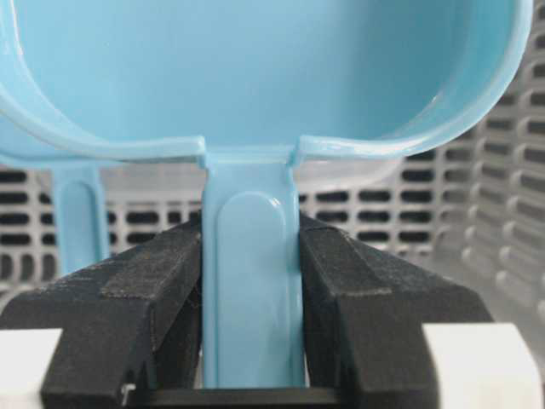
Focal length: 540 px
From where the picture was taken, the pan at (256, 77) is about 17.7 centimeters away.
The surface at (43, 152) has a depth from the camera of 28.3 centimeters.
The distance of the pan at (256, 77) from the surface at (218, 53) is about 1.5 centimeters.
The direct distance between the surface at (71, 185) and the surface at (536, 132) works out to 25.4 centimeters.
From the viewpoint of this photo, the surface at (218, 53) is 17.7 centimeters away.
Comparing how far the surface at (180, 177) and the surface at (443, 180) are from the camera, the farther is the surface at (443, 180).
